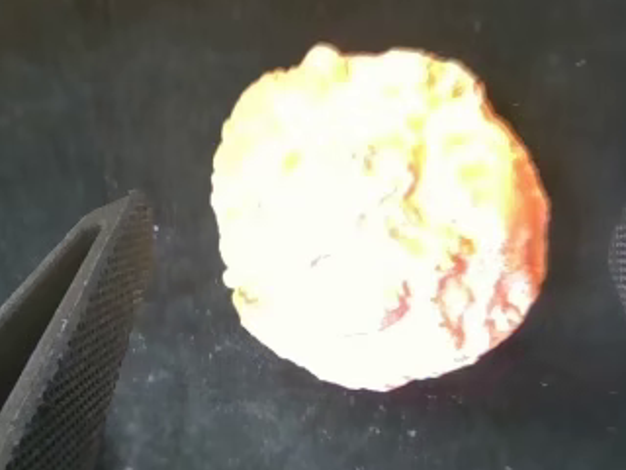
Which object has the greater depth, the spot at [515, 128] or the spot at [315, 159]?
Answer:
the spot at [515, 128]
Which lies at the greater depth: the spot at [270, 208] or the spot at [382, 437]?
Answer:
the spot at [382, 437]
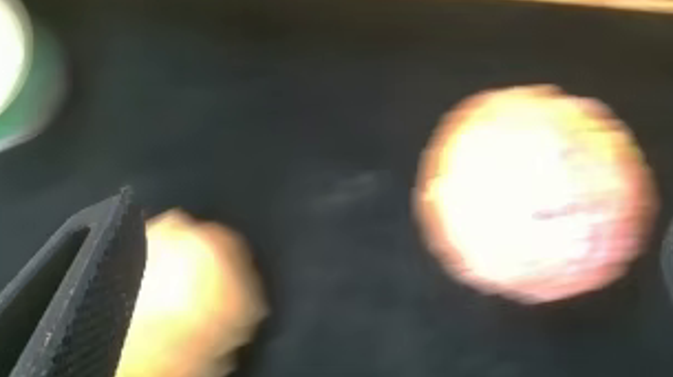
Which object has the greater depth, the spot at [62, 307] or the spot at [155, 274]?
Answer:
the spot at [155, 274]
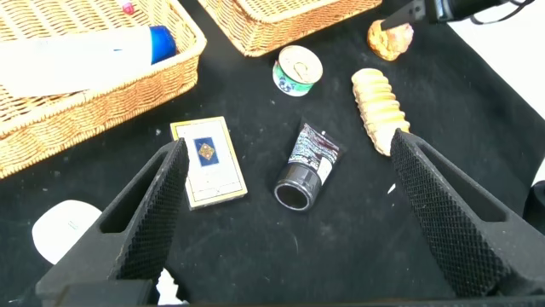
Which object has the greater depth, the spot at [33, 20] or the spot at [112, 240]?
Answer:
the spot at [33, 20]
